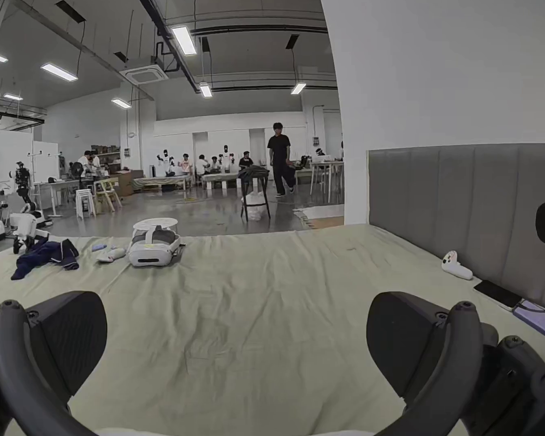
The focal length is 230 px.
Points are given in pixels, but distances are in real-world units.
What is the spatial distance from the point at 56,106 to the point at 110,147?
11.662 feet

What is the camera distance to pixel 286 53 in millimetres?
7228

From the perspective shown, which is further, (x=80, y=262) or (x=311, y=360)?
(x=80, y=262)

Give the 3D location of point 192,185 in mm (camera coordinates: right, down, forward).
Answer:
(-2710, -1080, 7415)

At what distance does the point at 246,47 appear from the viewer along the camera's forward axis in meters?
6.613

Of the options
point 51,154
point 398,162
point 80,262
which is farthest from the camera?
point 51,154

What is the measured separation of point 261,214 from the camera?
3.315m

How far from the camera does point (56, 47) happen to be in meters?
3.116

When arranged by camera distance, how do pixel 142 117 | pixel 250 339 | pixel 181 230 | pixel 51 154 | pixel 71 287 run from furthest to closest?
pixel 142 117 > pixel 51 154 > pixel 181 230 > pixel 71 287 > pixel 250 339

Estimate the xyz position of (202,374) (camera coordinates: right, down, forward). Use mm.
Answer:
(-107, 274, 330)

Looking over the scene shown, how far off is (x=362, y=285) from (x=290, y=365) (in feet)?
1.102

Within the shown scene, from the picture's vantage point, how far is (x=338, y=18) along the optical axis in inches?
45.59

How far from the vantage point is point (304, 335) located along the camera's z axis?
43.8cm

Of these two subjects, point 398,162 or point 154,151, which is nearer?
point 398,162

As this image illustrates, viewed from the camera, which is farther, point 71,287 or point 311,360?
point 71,287

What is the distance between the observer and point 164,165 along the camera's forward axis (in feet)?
23.433

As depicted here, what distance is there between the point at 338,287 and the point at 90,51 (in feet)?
23.860

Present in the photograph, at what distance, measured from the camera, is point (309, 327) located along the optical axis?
461 millimetres

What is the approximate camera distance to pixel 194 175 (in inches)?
291.11

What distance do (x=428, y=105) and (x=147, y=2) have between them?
423.6 centimetres

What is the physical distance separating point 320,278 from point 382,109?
2.956ft

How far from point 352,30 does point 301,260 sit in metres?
1.370

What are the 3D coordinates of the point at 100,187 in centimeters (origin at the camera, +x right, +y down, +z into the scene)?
(-381.6, -57.0, 412.8)
